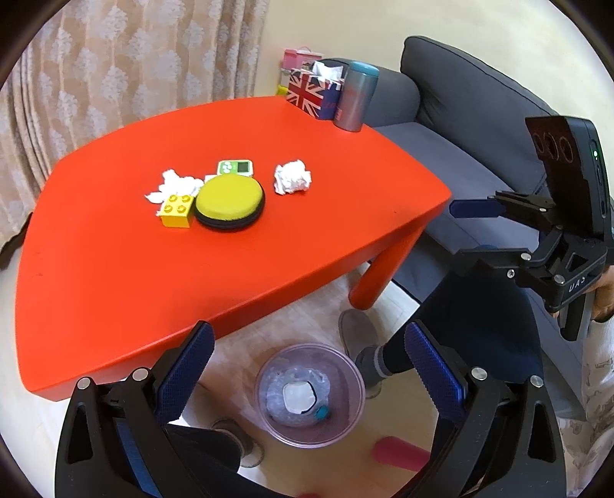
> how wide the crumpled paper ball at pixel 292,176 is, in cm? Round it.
4 cm
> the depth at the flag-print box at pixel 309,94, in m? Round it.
0.45 m
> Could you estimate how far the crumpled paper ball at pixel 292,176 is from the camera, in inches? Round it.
11 in
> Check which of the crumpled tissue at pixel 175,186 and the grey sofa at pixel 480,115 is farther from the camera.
the grey sofa
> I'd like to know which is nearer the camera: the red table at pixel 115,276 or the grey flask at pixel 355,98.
the red table
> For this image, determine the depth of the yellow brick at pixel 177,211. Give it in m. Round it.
0.21 m
